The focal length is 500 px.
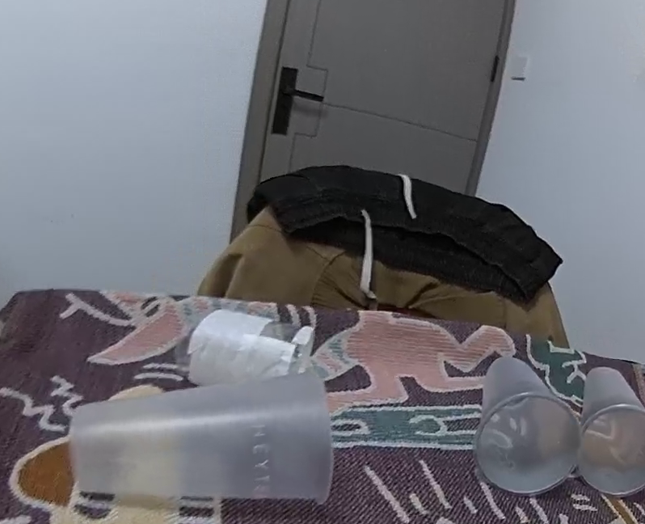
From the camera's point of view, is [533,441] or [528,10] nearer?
[533,441]

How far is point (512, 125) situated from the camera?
5.487ft

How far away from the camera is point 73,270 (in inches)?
64.16

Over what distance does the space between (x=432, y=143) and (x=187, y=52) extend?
90.6cm

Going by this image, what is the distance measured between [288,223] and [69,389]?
416mm

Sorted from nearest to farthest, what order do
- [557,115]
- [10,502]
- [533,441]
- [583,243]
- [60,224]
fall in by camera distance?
[10,502]
[533,441]
[583,243]
[557,115]
[60,224]

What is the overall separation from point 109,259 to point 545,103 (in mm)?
1575

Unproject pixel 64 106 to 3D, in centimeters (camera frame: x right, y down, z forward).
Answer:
(-83.0, -57.1, 146.0)

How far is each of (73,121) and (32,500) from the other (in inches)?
60.57

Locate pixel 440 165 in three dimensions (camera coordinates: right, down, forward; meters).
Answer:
(0.439, -0.377, 1.822)

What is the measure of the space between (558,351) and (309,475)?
0.444 meters

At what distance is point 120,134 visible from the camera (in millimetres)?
1542

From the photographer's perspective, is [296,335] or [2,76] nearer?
[296,335]

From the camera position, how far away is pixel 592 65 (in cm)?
127.2

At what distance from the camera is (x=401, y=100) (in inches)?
67.40

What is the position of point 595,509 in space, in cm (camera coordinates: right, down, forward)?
(23.6, 19.0, 33.5)

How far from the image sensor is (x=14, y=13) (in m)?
1.307

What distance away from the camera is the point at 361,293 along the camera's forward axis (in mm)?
746

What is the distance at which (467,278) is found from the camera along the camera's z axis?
2.439 feet

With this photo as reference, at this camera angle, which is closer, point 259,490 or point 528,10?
point 259,490

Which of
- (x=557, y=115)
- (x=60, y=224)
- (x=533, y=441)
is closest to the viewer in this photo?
(x=533, y=441)

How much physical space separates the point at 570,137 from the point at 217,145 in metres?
1.120

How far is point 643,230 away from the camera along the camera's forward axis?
1.068m
